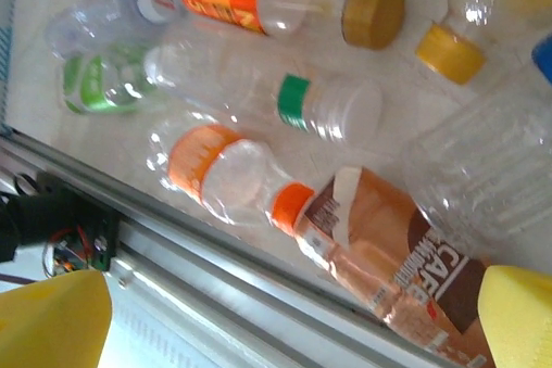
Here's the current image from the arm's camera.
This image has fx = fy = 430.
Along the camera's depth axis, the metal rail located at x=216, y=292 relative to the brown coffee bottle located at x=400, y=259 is farther.
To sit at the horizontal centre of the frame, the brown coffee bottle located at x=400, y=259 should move left.
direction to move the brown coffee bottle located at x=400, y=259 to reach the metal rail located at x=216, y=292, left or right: left
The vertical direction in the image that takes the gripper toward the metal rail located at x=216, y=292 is down.
